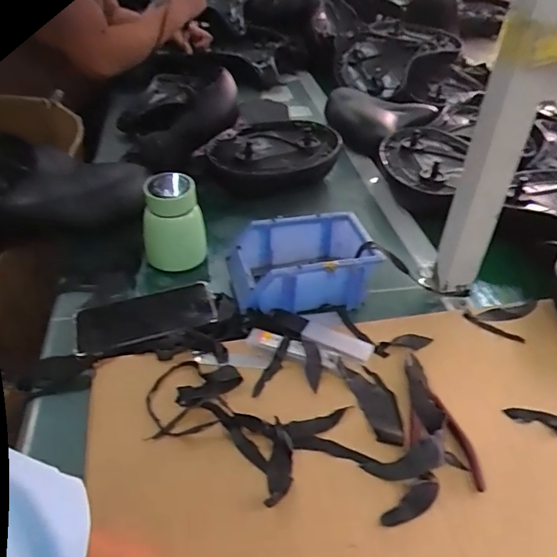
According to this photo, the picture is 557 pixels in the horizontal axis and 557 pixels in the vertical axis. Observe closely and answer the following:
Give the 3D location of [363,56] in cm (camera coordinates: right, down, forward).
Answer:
(23.9, -62.6, 140.2)

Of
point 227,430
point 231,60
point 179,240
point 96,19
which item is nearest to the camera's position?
point 227,430

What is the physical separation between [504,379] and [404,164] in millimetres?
459

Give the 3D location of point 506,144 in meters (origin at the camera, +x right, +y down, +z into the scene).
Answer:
(0.251, -0.148, 0.548)

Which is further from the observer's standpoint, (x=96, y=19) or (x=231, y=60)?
(x=231, y=60)

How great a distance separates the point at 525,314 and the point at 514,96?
0.28 metres

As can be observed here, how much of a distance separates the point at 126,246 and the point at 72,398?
10.03 inches

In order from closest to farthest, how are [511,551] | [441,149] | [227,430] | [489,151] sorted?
[511,551]
[227,430]
[489,151]
[441,149]

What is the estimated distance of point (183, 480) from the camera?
42.9 cm

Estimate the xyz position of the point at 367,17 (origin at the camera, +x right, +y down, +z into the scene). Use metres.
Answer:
(0.322, -0.946, 1.802)

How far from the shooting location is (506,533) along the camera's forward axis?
415 millimetres

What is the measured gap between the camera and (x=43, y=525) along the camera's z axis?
27.7 centimetres

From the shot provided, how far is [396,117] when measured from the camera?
44.65 inches

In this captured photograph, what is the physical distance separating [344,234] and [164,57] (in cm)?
90.7

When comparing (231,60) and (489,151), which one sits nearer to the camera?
(489,151)

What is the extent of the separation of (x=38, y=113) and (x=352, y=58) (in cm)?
82.3

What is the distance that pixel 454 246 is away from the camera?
2.057 feet

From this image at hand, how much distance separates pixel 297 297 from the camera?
0.62 meters

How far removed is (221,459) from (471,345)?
1.052ft

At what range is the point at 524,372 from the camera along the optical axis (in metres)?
0.56

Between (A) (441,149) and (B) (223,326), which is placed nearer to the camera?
(B) (223,326)

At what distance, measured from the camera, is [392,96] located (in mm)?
1247

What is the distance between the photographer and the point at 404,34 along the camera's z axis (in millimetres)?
1471
